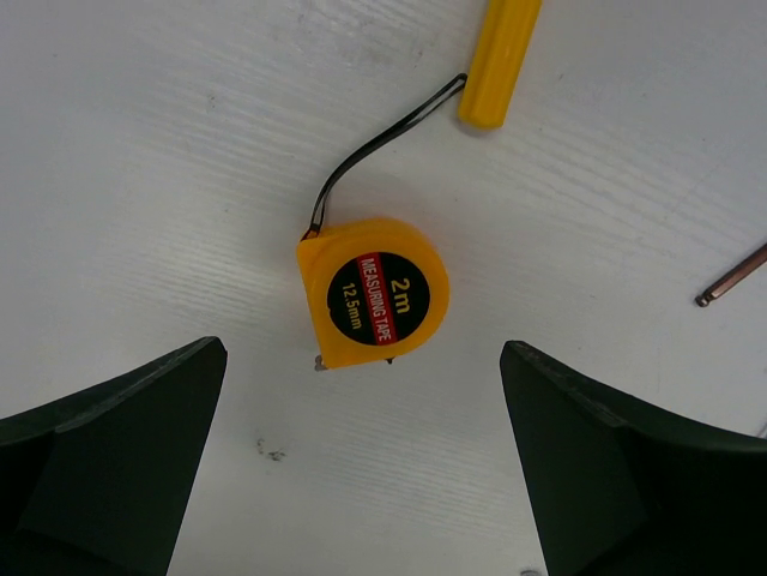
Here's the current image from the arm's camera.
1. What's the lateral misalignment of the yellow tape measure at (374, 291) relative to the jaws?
right 4 mm
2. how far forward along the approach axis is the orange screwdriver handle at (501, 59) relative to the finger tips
78 mm
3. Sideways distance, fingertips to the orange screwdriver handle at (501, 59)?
right 46 mm
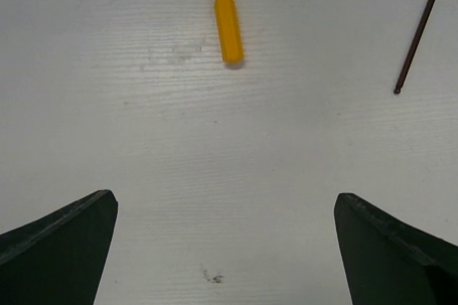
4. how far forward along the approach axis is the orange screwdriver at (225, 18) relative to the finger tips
201 mm
